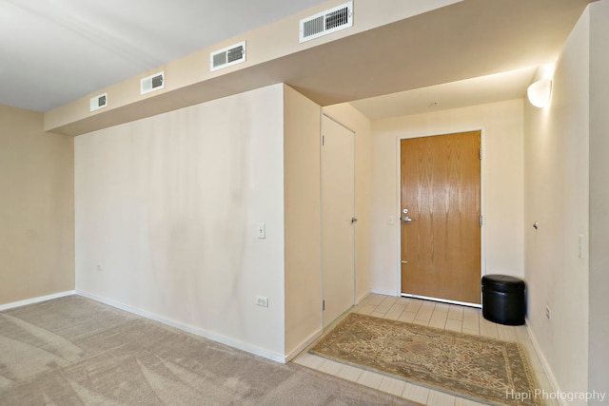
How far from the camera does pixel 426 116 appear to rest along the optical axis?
389 centimetres

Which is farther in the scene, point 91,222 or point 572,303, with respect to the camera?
point 91,222

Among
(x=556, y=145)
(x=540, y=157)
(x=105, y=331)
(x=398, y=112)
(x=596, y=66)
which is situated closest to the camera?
(x=596, y=66)

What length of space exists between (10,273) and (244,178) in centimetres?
361

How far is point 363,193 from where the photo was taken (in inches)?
159

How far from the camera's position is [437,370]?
2.23 m

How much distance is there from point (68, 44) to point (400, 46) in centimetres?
252

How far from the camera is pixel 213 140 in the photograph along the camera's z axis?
2.80 meters

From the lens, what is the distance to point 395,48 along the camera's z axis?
1.87 m

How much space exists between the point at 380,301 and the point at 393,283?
412 mm

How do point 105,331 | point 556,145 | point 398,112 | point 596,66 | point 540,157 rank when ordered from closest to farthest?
point 596,66 < point 556,145 < point 540,157 < point 105,331 < point 398,112

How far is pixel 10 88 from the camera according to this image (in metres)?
3.14

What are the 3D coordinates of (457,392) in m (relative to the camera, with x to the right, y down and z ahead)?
(1.04, 1.29, 1.97)

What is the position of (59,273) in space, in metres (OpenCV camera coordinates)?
(-3.53, 1.01, 4.16)

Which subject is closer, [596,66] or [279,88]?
[596,66]

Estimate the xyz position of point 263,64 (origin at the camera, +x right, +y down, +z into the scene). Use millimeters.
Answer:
(-301, -1010, 2102)

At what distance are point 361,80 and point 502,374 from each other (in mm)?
2507

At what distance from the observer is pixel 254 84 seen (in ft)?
8.02

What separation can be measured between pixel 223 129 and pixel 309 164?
34.8 inches

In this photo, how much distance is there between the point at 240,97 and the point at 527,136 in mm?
3015

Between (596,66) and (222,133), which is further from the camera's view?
(222,133)

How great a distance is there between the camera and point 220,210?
275 cm

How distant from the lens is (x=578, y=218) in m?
1.58
